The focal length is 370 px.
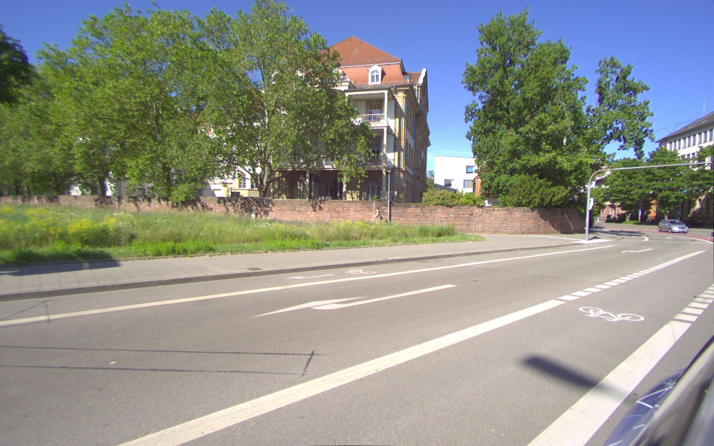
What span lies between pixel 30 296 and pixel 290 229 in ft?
30.9

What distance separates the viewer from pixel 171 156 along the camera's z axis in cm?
3007

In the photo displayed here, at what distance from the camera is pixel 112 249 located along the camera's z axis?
414 inches

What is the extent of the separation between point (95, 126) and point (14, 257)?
32791mm

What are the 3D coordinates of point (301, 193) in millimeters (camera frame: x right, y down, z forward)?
(-5952, -2857, 42884)

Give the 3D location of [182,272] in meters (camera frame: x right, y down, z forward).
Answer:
(-4.01, 1.22, 8.73)

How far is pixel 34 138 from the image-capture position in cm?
3874

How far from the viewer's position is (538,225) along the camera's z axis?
32.5m

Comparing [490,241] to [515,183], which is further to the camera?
[515,183]

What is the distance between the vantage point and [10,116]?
120ft

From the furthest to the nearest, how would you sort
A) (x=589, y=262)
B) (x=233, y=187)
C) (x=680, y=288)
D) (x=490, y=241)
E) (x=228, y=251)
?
(x=233, y=187) > (x=490, y=241) > (x=589, y=262) > (x=228, y=251) > (x=680, y=288)

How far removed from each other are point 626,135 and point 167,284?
3665cm

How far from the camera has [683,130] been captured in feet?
259

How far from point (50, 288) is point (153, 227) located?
5.57 m

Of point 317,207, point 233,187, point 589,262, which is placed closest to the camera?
point 589,262

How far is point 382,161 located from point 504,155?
13.4 metres

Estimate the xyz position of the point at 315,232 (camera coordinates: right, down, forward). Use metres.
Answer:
(-1.69, 0.62, 17.05)

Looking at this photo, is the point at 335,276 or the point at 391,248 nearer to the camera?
the point at 335,276

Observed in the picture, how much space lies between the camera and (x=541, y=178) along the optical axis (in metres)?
31.0

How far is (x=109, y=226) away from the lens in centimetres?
1166

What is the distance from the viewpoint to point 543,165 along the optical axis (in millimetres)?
32044

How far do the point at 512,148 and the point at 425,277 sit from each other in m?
28.6

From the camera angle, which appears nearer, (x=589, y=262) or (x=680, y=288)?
(x=680, y=288)
